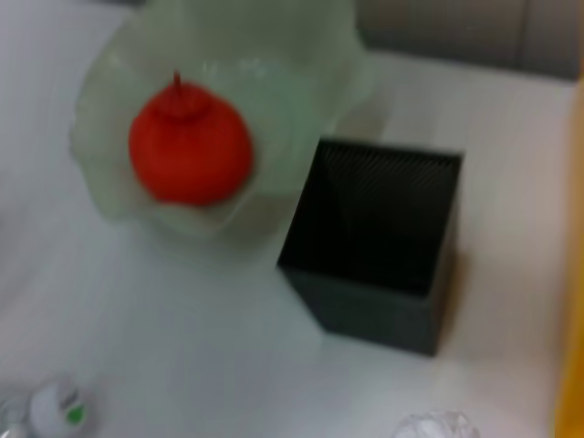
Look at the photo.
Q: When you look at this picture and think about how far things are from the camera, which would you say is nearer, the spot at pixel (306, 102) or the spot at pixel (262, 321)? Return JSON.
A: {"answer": "spot at pixel (262, 321)"}
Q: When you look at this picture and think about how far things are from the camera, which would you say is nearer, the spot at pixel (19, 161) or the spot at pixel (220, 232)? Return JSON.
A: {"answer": "spot at pixel (220, 232)"}
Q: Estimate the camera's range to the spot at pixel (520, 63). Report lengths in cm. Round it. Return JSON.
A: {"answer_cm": 43}
